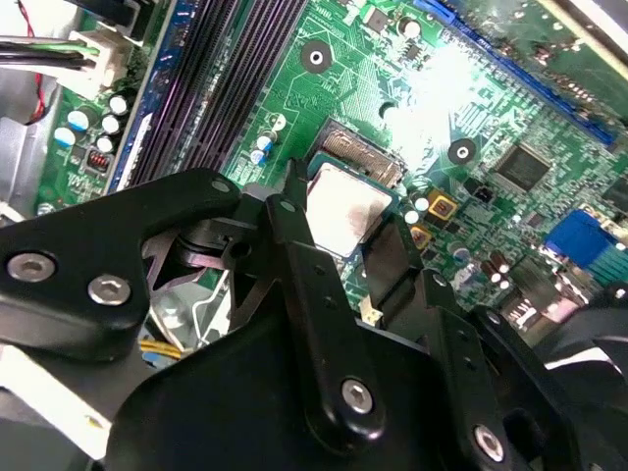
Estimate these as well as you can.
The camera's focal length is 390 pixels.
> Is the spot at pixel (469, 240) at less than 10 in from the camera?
Yes
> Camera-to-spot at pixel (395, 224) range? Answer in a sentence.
The depth of the spot at pixel (395, 224) is 6.0 in.
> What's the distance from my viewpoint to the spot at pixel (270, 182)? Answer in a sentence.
The camera is separated from the spot at pixel (270, 182) by 6.9 in.
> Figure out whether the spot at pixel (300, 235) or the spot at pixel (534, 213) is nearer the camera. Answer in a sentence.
The nearer to the camera, of the spot at pixel (534, 213) and the spot at pixel (300, 235), is the spot at pixel (300, 235).
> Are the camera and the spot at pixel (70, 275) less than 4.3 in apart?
Yes
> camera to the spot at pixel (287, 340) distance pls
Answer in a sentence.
The camera is separated from the spot at pixel (287, 340) by 3.0 in.
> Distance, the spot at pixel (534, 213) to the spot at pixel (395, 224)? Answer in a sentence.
Measured in 3D, the distance from the spot at pixel (534, 213) to the spot at pixel (395, 224) is 3.3 in.
